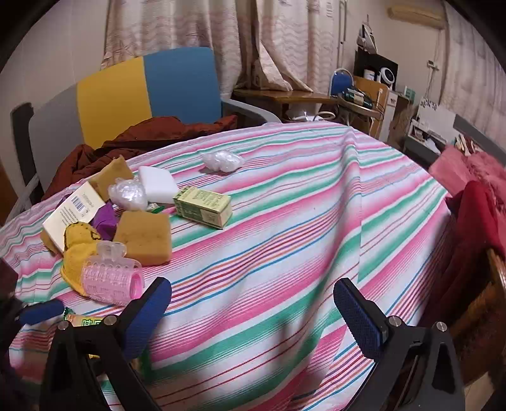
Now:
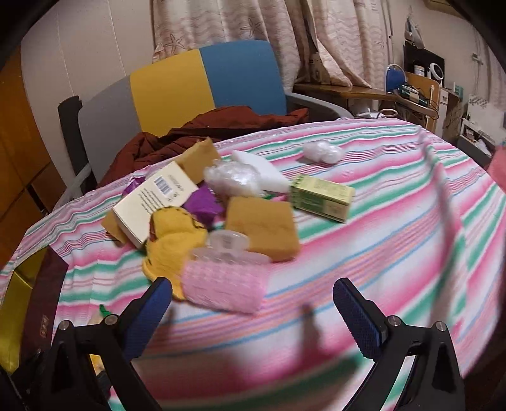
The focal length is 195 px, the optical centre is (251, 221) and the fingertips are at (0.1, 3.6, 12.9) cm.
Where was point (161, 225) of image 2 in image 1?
[69, 238]
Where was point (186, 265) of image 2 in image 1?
[85, 269]
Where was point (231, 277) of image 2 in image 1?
[110, 277]
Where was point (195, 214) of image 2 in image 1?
[97, 227]
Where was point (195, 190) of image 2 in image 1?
[101, 206]
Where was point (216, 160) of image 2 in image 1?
[119, 178]
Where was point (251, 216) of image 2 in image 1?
[134, 228]
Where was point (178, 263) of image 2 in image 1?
[80, 267]
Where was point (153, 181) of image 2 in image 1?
[70, 200]
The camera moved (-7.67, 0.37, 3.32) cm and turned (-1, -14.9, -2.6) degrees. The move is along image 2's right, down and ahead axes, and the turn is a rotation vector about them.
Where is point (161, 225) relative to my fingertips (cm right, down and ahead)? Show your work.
Same point in image 1: (69, 238)
Lens distortion: too large to triangulate
Depth by eye ≈ 15.2 cm
Right of the camera ≈ -7.6 cm
Down from the camera ≈ 0.4 cm
From the fingertips = (right, down, depth) - fingertips = (-7.6, 0.4, 15.2) - (0.1, 3.6, 12.9) = (-7.7, -3.2, 2.3) cm
Would closing now pinch that exact spot? no
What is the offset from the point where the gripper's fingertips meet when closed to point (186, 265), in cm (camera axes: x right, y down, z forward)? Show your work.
Same point in image 1: (85, 269)
Lens distortion: too large to triangulate
Depth by eye ≈ 14.2 cm
Right of the camera ≈ -5.0 cm
Down from the camera ≈ 3.4 cm
From the fingertips = (right, down, depth) - fingertips = (-5.0, 3.4, 14.2) - (0.1, 3.6, 12.9) = (-5.1, -0.2, 1.3) cm
Would closing now pinch that exact spot? no
